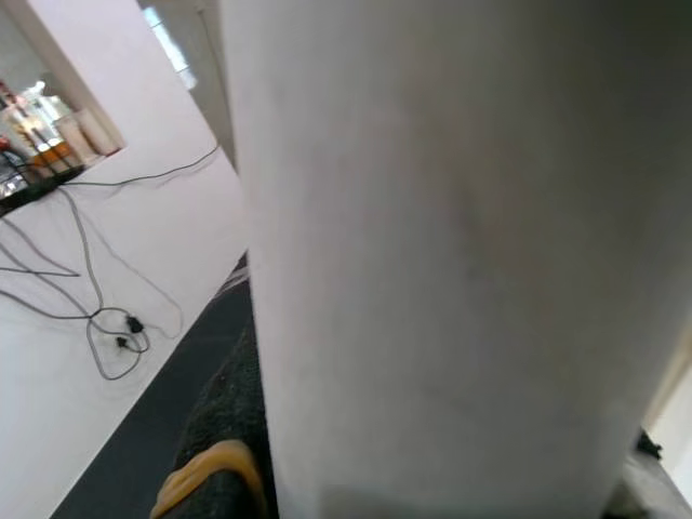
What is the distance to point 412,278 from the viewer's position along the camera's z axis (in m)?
0.055

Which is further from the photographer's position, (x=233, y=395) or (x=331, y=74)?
(x=233, y=395)

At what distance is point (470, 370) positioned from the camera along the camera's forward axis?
57 mm

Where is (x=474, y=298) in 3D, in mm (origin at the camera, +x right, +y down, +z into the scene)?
(16, 6, 54)

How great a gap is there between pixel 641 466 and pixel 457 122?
0.055 metres

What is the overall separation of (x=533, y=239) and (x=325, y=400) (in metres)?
0.035

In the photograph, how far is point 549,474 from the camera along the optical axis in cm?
6.1

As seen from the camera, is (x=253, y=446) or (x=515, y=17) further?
(x=253, y=446)

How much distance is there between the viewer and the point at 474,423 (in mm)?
60

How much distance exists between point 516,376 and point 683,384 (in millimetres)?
240

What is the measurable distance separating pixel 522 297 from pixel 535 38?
29 millimetres

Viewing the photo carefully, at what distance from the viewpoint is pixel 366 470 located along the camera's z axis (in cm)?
6.4

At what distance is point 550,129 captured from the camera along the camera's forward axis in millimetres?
47

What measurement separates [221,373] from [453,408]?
0.132ft

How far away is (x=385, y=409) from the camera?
6.1 centimetres

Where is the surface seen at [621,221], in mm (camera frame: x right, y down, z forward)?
(31, -4, 49)

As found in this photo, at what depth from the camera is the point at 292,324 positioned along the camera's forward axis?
62 millimetres

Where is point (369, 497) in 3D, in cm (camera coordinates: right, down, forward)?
(0.4, 3.6, 6.5)

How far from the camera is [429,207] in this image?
5.2cm

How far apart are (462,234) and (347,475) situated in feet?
0.130
